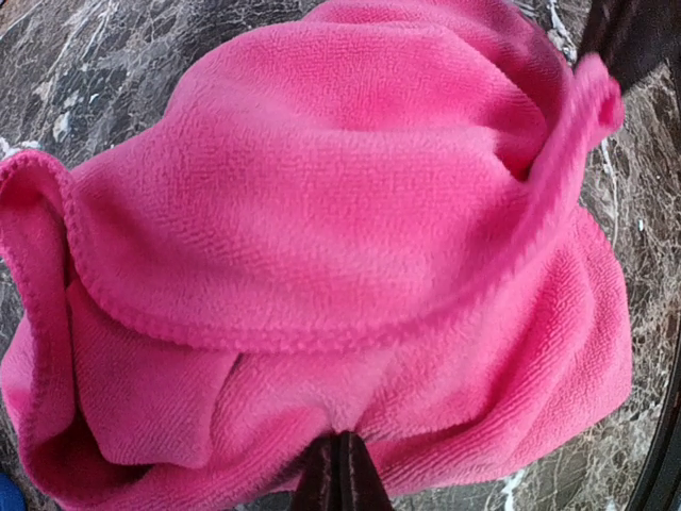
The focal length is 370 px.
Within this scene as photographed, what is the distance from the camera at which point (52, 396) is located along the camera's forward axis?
0.248ft

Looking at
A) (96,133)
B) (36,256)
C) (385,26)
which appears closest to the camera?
(36,256)

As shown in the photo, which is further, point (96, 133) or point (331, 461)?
point (96, 133)

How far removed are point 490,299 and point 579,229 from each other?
0.059 m

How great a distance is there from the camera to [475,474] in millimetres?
86

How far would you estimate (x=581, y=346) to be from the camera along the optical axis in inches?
3.65

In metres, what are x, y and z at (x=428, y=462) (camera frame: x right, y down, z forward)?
(0.025, 0.054, 0.083)

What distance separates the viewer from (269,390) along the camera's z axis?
0.077m

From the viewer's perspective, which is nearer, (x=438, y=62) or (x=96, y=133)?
(x=438, y=62)

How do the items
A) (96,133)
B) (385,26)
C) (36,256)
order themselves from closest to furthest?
(36,256)
(385,26)
(96,133)

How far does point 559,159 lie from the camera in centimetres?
8.3

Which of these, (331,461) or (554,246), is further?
(554,246)

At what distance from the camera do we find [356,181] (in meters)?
0.077

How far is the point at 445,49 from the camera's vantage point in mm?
90

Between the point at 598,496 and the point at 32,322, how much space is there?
0.232 metres

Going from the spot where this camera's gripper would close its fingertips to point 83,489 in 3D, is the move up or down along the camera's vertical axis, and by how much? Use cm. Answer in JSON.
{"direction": "down", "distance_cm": 1.8}

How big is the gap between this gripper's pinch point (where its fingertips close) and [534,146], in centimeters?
10.5

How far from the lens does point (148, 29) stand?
146 mm

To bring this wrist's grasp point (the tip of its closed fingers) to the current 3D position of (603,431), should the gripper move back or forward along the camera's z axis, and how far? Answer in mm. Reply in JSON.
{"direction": "forward", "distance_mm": 28}

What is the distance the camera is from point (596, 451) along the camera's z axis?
0.390ft

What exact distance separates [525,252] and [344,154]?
0.050 m

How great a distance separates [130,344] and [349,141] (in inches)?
2.83

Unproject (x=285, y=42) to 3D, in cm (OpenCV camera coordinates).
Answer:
(-1.3, -6.0, 9.0)

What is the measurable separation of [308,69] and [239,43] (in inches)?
0.96

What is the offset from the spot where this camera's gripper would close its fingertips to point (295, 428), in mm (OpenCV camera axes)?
(-11, -14, -13)

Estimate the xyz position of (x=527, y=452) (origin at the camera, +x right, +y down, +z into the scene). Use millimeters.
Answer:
(61, 61, 91)

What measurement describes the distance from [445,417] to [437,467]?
14 mm
